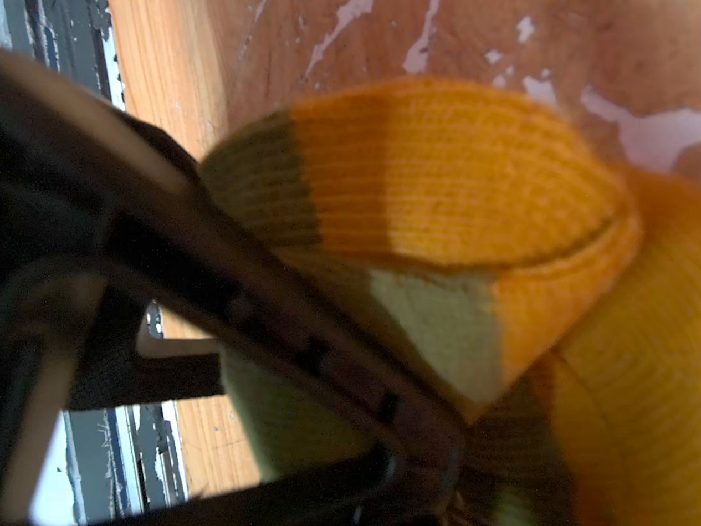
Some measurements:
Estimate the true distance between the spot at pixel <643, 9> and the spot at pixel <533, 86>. About 0.8 inches.
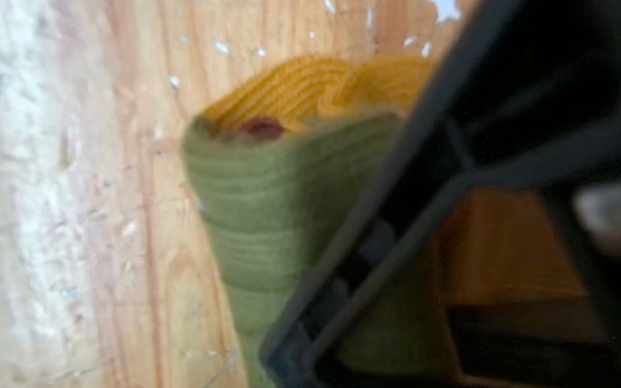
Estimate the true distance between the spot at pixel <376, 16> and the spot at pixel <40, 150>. About 3.0 inches.
